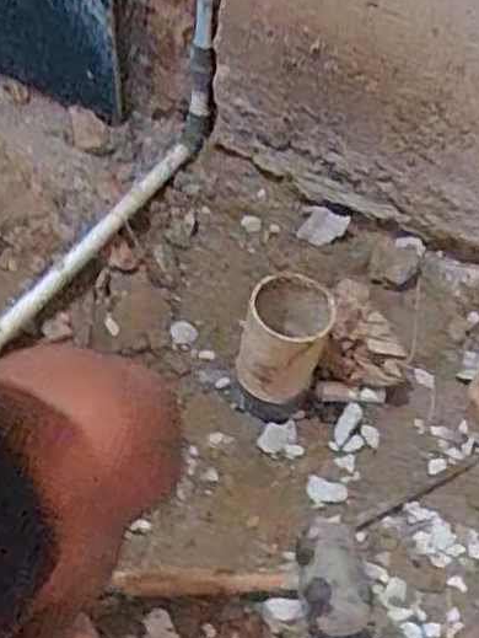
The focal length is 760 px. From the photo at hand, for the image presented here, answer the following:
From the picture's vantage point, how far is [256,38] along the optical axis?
106.6cm

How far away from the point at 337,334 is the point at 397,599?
1.085 ft

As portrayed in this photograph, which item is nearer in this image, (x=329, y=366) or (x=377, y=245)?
(x=329, y=366)

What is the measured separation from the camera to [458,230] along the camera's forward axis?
3.547 feet

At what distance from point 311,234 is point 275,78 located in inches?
8.93

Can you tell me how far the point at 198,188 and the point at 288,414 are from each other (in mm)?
439

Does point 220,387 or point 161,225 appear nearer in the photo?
point 220,387

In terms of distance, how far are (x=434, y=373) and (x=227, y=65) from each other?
0.53m

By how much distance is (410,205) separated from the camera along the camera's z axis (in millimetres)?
1096

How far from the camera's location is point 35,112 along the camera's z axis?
51.94 inches

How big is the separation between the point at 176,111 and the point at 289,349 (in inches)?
22.63

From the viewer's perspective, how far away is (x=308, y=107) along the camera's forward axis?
1091mm

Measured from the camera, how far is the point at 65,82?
1.27 m

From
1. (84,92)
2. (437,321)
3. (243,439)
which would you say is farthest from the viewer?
(84,92)

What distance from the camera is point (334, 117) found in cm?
108.0

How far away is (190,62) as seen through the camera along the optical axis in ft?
3.83

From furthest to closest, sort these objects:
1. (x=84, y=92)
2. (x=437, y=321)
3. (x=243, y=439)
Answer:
(x=84, y=92), (x=437, y=321), (x=243, y=439)

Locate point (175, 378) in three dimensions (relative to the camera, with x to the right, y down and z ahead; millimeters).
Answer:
(-86, 79, 1017)

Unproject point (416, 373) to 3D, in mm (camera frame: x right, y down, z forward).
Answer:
(242, 74, 1030)

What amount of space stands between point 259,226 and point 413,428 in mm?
396

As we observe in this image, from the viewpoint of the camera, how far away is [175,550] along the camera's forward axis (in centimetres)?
80.3

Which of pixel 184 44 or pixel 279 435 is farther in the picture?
pixel 184 44

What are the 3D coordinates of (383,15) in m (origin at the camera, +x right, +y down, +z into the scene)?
(0.172, -0.359, 0.925)
